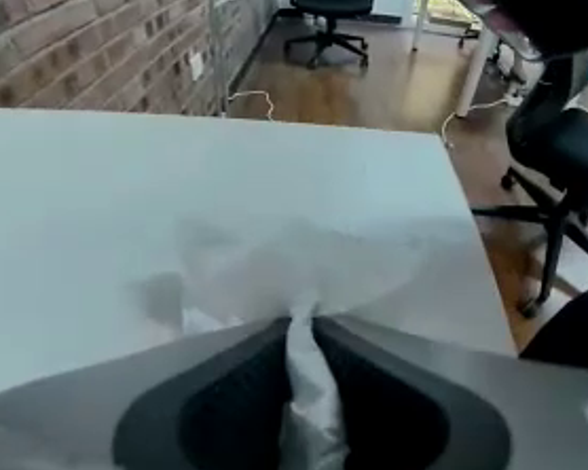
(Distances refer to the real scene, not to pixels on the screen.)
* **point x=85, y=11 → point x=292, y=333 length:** 0.76 m
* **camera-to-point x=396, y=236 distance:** 0.16 m
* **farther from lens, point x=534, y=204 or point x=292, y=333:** point x=534, y=204
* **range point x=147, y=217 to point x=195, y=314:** 0.06 m
